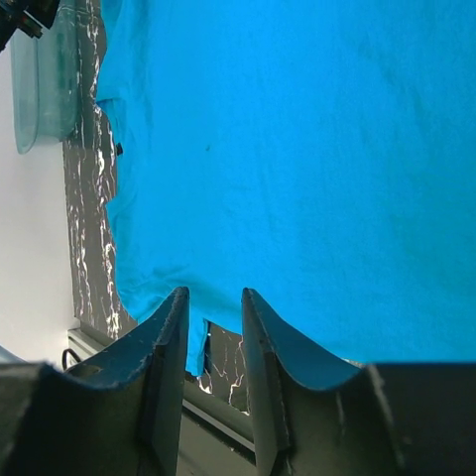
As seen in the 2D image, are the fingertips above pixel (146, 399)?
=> Yes.
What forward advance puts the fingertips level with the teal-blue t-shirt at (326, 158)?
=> The forward distance from the fingertips along the gripper's pointing direction to the teal-blue t-shirt is 12.6 centimetres.
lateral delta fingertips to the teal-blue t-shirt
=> Seen from the wrist camera, the teal-blue t-shirt is offset from the fingertips by 7.3 centimetres right.
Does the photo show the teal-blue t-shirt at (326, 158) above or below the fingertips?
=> The teal-blue t-shirt at (326, 158) appears above the fingertips in the photo.
